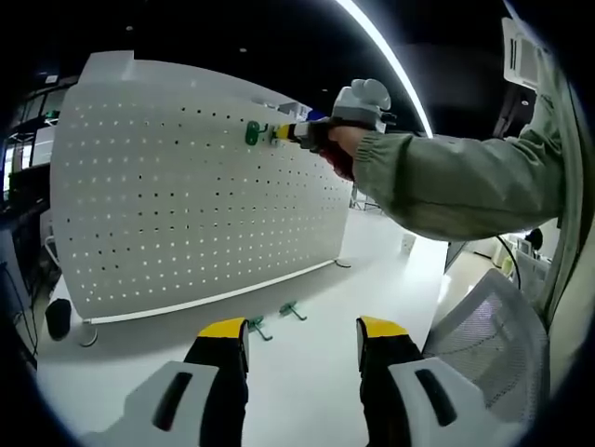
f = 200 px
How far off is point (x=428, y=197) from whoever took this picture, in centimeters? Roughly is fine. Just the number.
16

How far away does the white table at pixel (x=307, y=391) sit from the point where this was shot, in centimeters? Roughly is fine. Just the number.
19

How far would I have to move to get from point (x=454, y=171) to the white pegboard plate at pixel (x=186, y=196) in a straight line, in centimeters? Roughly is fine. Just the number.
34

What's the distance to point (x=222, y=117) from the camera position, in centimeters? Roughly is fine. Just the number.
26

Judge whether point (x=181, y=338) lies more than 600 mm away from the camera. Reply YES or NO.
NO

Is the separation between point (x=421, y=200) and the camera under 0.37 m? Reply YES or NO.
YES

